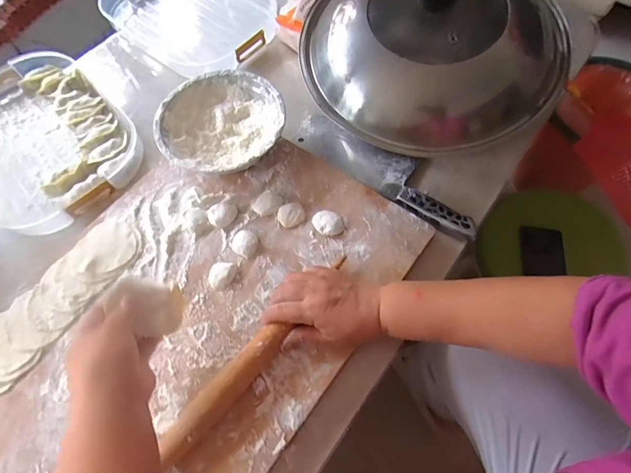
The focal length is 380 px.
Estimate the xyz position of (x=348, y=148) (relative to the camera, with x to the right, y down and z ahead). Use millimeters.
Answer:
(47, -125, 532)

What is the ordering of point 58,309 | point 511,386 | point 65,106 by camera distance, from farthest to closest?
point 65,106 > point 58,309 > point 511,386

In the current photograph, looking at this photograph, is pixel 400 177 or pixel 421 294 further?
pixel 400 177

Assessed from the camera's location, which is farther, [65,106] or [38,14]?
[38,14]

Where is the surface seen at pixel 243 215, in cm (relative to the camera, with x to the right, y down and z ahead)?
(-9.0, -2.7, 48.2)

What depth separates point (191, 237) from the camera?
47.3 cm

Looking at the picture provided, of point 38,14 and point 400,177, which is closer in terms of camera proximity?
point 400,177

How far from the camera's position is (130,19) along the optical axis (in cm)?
68.8

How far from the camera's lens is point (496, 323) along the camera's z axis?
1.074 ft

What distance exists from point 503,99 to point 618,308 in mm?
281

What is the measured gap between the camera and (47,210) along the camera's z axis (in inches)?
20.89

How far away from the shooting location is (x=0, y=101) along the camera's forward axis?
62.1 centimetres

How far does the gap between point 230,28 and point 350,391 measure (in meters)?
0.630

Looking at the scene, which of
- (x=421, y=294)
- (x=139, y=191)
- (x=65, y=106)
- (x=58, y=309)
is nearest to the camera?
(x=421, y=294)

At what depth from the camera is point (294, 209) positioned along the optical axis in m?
0.474

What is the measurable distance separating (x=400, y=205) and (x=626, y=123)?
371mm

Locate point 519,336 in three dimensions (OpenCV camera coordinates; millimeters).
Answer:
(181, 88, 324)

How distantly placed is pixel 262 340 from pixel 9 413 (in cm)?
27.2

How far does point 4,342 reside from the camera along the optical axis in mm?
425

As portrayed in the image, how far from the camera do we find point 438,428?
0.747m

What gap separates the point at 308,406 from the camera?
0.384 metres

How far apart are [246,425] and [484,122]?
44.4cm
